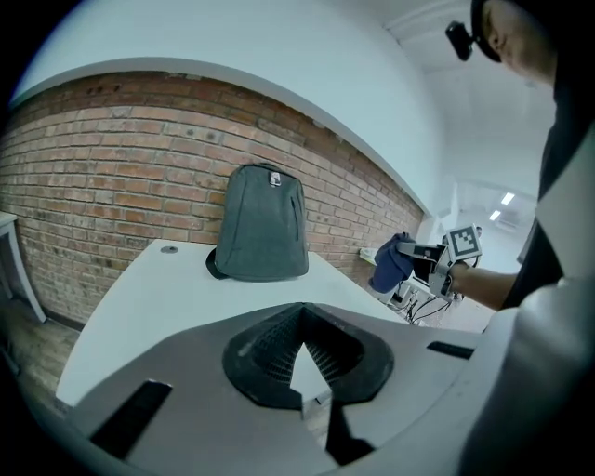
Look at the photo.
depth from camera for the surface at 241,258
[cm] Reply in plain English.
The surface at 241,258 has a depth from the camera of 34.5 cm.
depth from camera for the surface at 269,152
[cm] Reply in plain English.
The surface at 269,152 has a depth from the camera of 54.8 cm.
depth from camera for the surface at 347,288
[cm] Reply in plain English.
The surface at 347,288 has a depth from the camera of 50.3 cm.
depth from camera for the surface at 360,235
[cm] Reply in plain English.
The surface at 360,235 has a depth from the camera of 101.0 cm.
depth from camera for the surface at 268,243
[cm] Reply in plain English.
The surface at 268,243 has a depth from the camera of 38.1 cm.
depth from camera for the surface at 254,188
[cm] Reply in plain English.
The surface at 254,188 has a depth from the camera of 44.6 cm.
